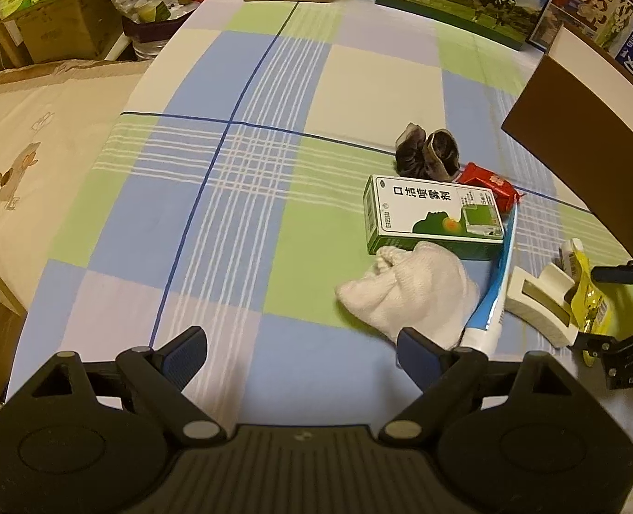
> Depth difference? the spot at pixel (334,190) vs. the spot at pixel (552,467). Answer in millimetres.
246 mm
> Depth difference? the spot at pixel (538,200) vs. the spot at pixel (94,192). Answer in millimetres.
52 mm
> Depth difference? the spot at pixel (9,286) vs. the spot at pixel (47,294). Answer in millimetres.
245 mm
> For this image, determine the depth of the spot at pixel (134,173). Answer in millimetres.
275 mm
